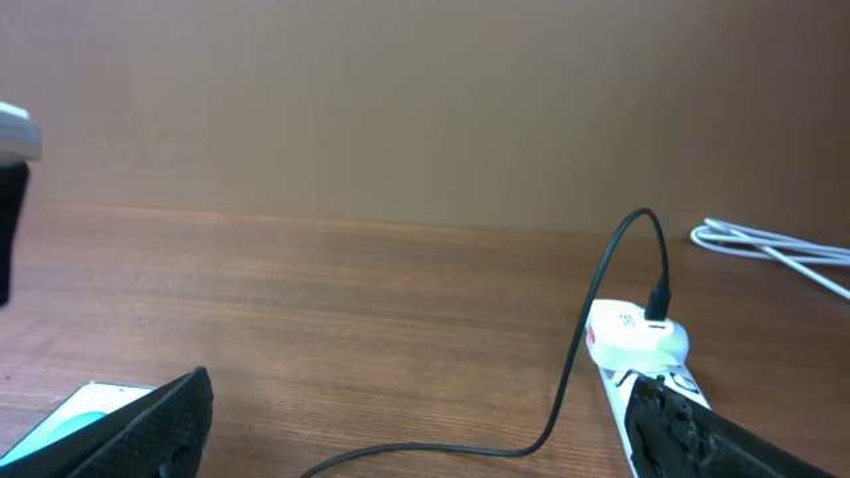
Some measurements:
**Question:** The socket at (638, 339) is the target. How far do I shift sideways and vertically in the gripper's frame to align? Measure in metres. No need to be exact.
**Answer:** right 0.16 / down 0.13

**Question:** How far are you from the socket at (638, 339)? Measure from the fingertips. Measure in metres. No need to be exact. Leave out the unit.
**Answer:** 0.28

